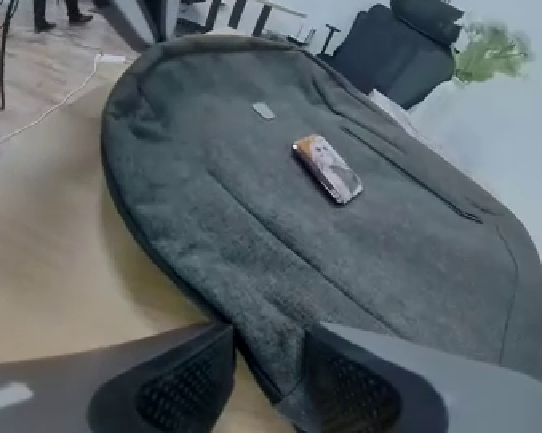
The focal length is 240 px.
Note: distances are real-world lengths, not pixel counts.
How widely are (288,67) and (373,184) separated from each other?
17.6cm

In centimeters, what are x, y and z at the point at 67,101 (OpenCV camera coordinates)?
(-120.2, -66.6, 109.5)

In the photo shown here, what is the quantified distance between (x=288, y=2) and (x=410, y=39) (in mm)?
1920

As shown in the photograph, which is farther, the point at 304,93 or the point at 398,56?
the point at 398,56

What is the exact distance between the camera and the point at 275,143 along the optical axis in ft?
0.69

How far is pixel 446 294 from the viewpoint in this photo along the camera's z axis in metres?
0.14

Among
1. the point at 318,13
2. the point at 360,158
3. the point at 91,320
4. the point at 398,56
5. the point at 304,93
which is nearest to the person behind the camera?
the point at 91,320

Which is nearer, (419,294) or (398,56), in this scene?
(419,294)

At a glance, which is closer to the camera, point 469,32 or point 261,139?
point 261,139

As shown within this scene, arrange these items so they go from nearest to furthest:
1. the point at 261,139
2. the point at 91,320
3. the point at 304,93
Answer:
the point at 91,320
the point at 261,139
the point at 304,93

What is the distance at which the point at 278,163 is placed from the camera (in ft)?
0.63

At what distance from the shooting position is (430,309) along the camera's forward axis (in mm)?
138

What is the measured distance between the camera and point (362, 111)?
284mm

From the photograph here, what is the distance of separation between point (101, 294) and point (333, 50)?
2.66 m

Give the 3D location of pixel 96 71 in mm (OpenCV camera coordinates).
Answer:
(-1227, -1007, 1319)

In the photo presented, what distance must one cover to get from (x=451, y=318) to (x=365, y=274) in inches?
2.71

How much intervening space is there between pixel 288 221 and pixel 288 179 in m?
0.04

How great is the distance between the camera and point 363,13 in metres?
1.77

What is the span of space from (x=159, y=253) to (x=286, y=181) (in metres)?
0.10

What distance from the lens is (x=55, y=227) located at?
0.12 m

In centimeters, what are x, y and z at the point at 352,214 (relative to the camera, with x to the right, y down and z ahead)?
(6.5, -0.1, 18.6)

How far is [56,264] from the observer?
0.11 metres

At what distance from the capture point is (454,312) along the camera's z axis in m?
0.14
